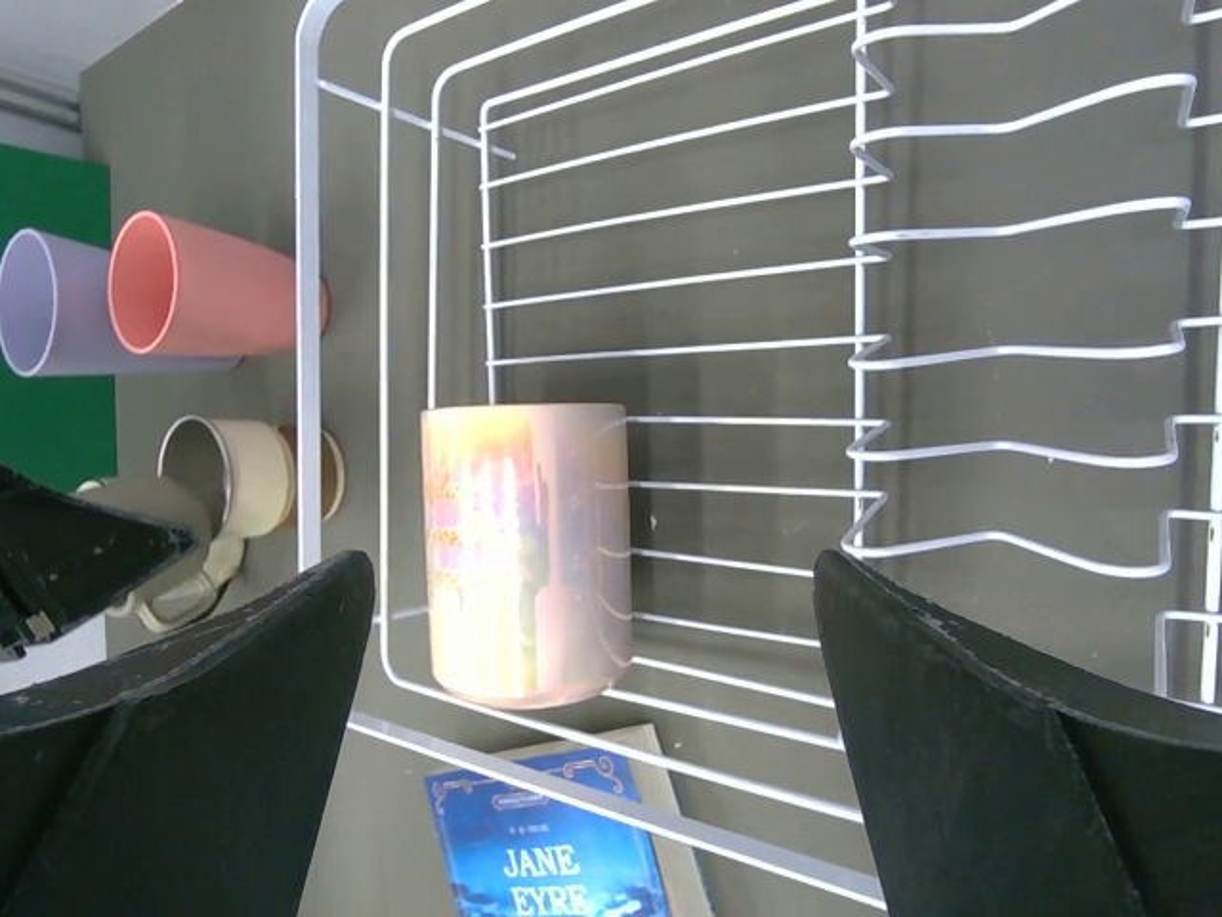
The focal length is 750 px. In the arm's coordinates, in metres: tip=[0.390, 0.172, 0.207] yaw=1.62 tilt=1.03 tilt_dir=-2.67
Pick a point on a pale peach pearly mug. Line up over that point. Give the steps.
Pale peach pearly mug: pixel (524, 478)
Where the gripper would land: (852, 528)
Offset right in the picture ≈ -0.092 m
Offset up in the picture ≈ 0.019 m
Picture right, in the arm's axes = (cos(yaw), sin(yaw)) = (cos(1.62), sin(1.62)) = (-0.049, 0.999)
Picture up, in the arm's axes = (-sin(yaw), cos(yaw)) = (-0.999, -0.049)
Move = offset right × picture right + offset up × picture up = -0.092 × (-0.049, 0.999) + 0.019 × (-0.999, -0.049) = (-0.014, -0.093) m
Goal = tip + move = (0.390, 0.172) + (-0.014, -0.093) = (0.376, 0.079) m
Length of the move = √((-0.014)² + (-0.093)²) = 0.094 m
Lined up before moving (within 0.02 m)? 0.094 ≥ 0.02, so no
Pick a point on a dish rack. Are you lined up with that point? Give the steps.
Dish rack: pixel (527, 157)
Where the gripper would land: (852, 528)
Offset right in the picture ≈ -0.166 m
Offset up in the picture ≈ 0.188 m
Picture right, in the arm's axes = (cos(yaw), sin(yaw)) = (cos(1.62), sin(1.62)) = (-0.049, 0.999)
Picture up, in the arm's axes = (-sin(yaw), cos(yaw)) = (-0.999, -0.049)
Move = offset right × picture right + offset up × picture up = -0.166 × (-0.049, 0.999) + 0.188 × (-0.999, -0.049) = (-0.180, -0.175) m
Goal = tip + move = (0.390, 0.172) + (-0.180, -0.175) = (0.210, -0.003) m
Length of the move = √((-0.180)² + (-0.175)²) = 0.251 m
Lined up (within 0.02 m)? 0.251 ≥ 0.02, so no
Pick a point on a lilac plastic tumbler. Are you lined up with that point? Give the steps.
Lilac plastic tumbler: pixel (58, 333)
Where the gripper would land: (852, 528)
Offset right in the picture ≈ -0.417 m
Offset up in the picture ≈ 0.101 m
Picture right, in the arm's axes = (cos(yaw), sin(yaw)) = (cos(1.62), sin(1.62)) = (-0.049, 0.999)
Picture up, in the arm's axes = (-sin(yaw), cos(yaw)) = (-0.999, -0.049)
Move = offset right × picture right + offset up × picture up = -0.417 × (-0.049, 0.999) + 0.101 × (-0.999, -0.049) = (-0.080, -0.422) m
Goal = tip + move = (0.390, 0.172) + (-0.080, -0.422) = (0.310, -0.250) m
Length of the move = √((-0.080)² + (-0.422)²) = 0.430 m
Lined up (within 0.02 m)? 0.430 ≥ 0.02, so no
